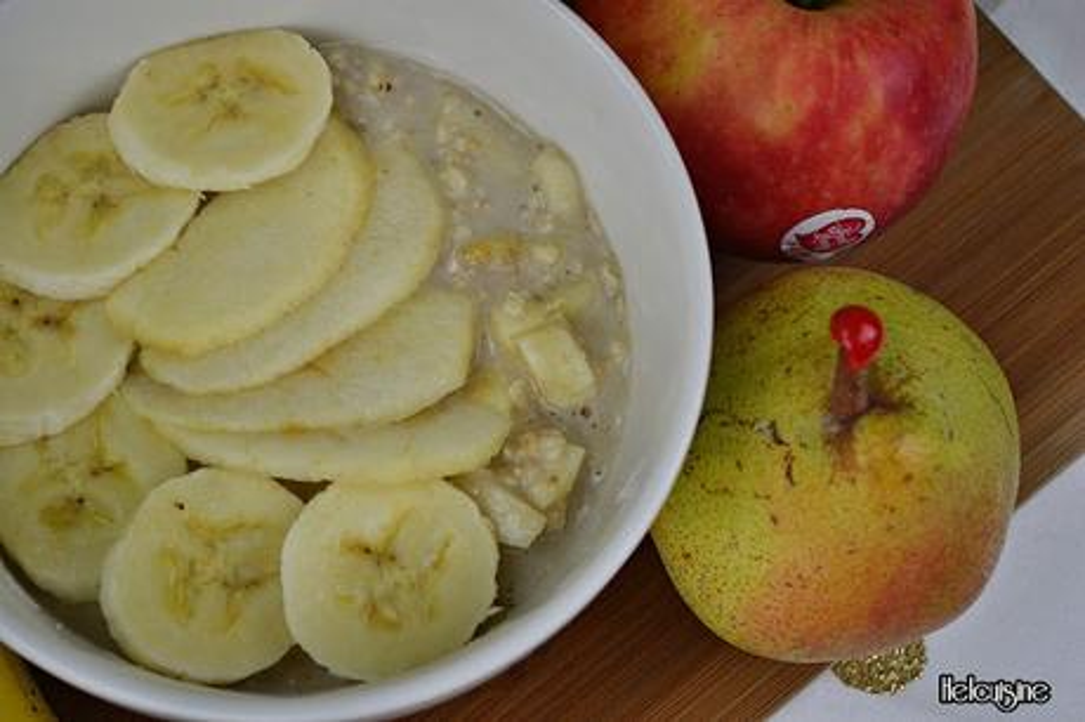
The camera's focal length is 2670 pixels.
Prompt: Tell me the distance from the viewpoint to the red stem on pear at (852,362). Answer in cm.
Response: ~47.3cm

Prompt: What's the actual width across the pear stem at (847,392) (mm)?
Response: ~7mm

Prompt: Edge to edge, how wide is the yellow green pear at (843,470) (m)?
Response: ~0.073m

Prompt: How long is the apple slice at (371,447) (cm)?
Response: ~6.1cm

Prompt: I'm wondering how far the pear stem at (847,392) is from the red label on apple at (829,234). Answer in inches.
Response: ~2.3in

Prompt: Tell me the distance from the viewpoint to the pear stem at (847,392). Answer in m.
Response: ~0.486m

